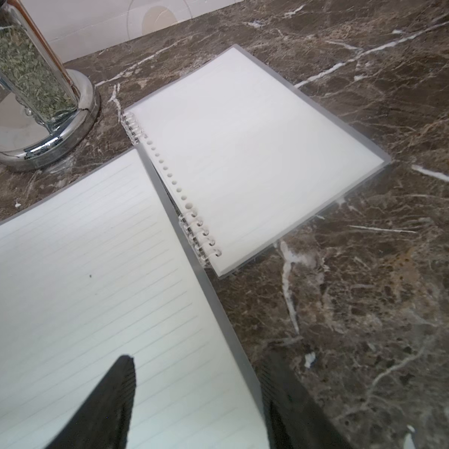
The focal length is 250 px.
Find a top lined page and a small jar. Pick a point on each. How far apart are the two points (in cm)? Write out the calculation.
Top lined page: at (255, 159), depth ≈ 21.9 cm
Small jar: at (3, 31), depth ≈ 20.9 cm
Gap across the image ≈ 23.4 cm
Depth gap = 21.9 - 20.9 = 1.0 cm
Straight-line distance = √(gap across the image² + depth gap²) = √(23.4² + 1.0²) = 23.4 cm
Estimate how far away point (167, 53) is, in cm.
33.1
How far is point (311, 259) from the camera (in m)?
0.175
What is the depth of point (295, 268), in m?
0.175
